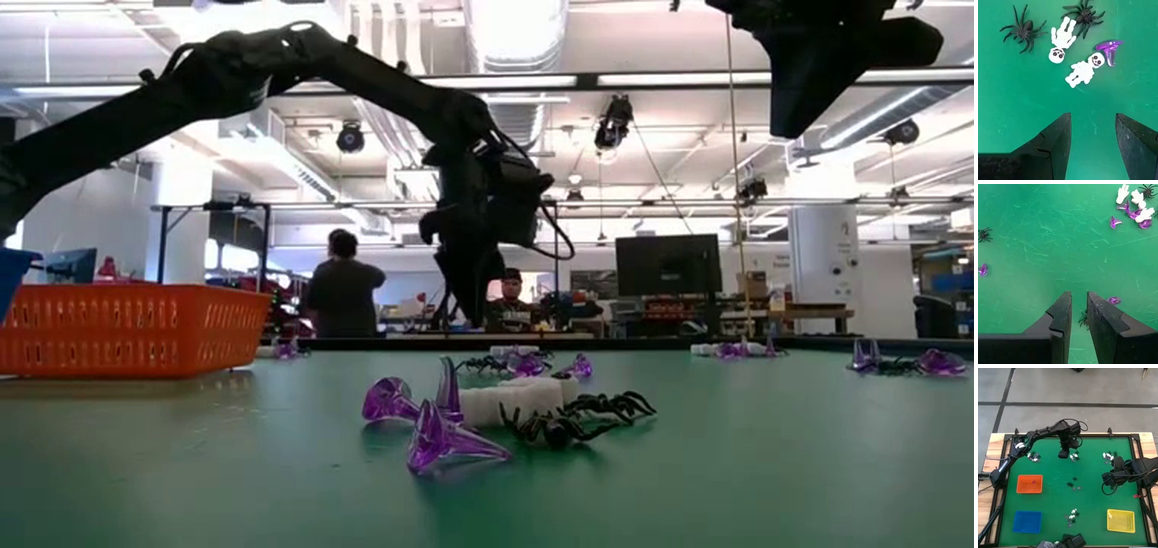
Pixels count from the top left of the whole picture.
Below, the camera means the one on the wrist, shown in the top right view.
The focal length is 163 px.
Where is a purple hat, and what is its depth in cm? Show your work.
Location: (1109, 50)
Edge pixels: (1095, 46), (1115, 53)
Size in pixels = sqrt((1115 - 1095)^2 + (53 - 46)^2) = 21 px
Real size ≈ 1.9 cm
Distance from the camera = focal length * real size / size in pixels = 163 * 1.9 / 21 = 14.7 cm
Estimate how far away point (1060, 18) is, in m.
0.129
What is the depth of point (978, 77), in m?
0.127
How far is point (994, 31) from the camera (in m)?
0.122
